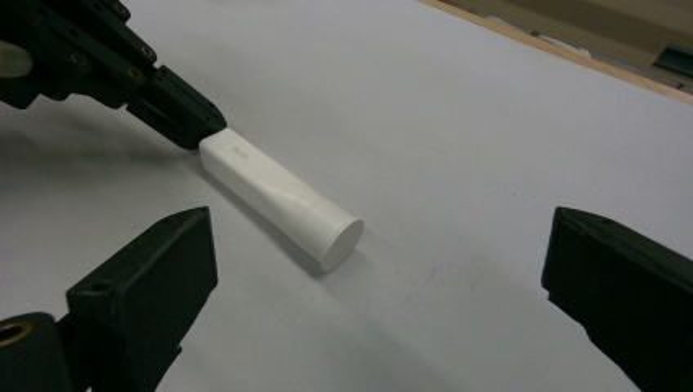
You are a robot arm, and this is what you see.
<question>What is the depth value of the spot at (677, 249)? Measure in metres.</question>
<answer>Approximately 0.193 m.</answer>
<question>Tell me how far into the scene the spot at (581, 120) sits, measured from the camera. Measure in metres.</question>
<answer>0.275 m from the camera.</answer>
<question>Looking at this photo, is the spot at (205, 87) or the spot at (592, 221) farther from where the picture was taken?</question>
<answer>The more distant is the spot at (205, 87).</answer>
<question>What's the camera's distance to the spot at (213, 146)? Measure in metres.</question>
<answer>About 0.171 m.</answer>
